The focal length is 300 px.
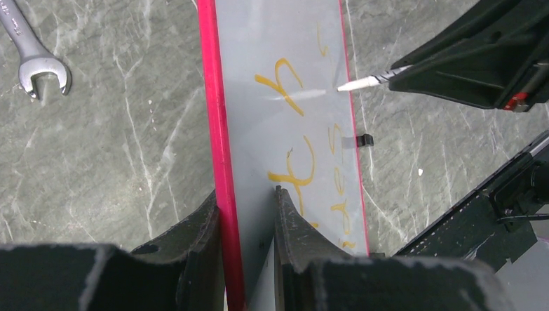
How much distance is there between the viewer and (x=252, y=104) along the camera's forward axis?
13.6 cm

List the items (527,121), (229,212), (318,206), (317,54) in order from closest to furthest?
(229,212)
(318,206)
(317,54)
(527,121)

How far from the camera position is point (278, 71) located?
17.1 centimetres

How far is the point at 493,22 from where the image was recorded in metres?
0.214

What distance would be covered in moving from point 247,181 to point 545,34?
0.203 metres

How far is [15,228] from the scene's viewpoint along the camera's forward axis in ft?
0.922

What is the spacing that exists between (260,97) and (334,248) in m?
0.085

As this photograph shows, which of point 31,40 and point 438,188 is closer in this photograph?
point 31,40

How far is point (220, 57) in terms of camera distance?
4.51 inches

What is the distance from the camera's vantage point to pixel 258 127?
5.43 inches

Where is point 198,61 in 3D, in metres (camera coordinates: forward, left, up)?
(0.346, 0.087, 0.108)

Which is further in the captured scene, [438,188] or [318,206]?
[438,188]

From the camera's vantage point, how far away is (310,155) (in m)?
0.207

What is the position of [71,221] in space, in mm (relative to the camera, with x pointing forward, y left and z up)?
(296, 205, -67)

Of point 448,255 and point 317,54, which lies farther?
point 448,255

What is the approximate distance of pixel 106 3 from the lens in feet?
1.048

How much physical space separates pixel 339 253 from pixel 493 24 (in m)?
0.211

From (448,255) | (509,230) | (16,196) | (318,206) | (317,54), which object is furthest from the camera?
(509,230)

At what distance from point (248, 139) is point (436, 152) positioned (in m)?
0.402

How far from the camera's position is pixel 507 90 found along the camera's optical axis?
0.222m

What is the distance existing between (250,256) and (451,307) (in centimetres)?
8.8

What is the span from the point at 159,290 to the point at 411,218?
43.4cm

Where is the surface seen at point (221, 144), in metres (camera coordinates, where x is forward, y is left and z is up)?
(0.108, 0.019, 0.004)
